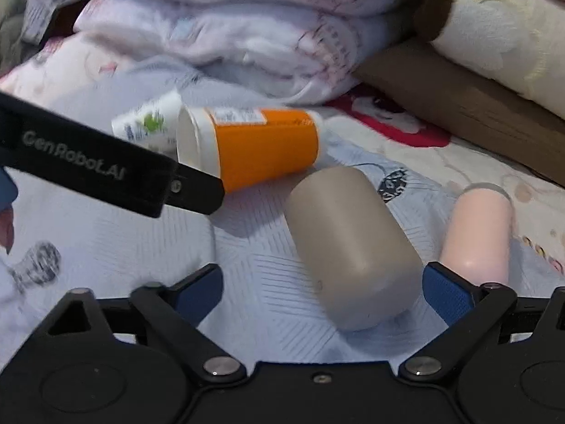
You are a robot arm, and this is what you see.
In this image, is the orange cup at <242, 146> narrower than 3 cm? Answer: No.
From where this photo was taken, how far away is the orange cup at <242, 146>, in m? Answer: 0.279 m.
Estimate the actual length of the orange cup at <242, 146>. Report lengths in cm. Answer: 14.1 cm.
